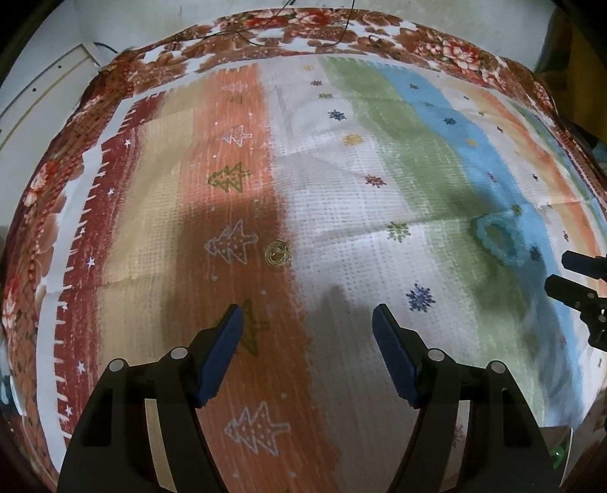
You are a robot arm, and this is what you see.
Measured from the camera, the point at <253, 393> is 12.7 cm away.
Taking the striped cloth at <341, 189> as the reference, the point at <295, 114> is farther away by 5.3 cm.
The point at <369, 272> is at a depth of 16.9 cm.
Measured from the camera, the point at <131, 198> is 19.9 cm away.
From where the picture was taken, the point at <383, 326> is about 10.4 cm away.
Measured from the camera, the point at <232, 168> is 21.0 cm away.
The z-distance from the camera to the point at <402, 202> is 20.0 cm.
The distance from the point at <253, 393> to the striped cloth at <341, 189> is 17.7 cm.
